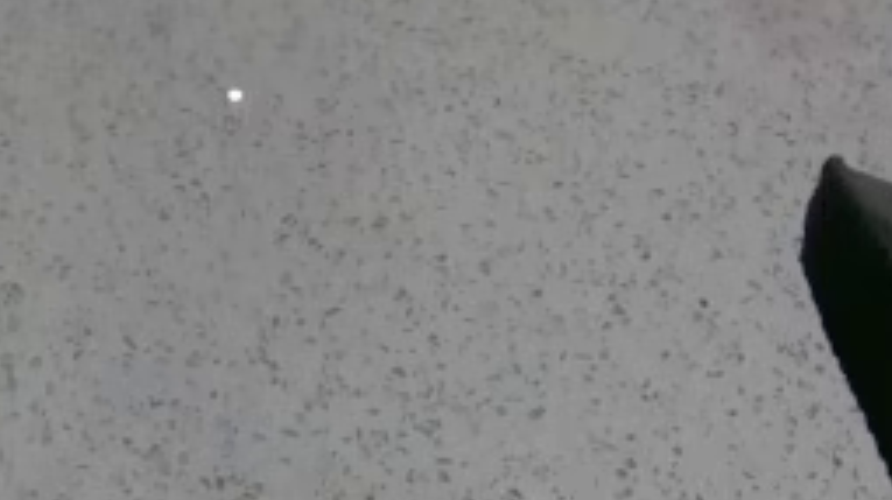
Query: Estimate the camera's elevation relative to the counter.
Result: about 10.2in
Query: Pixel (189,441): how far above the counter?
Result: about 0.0in
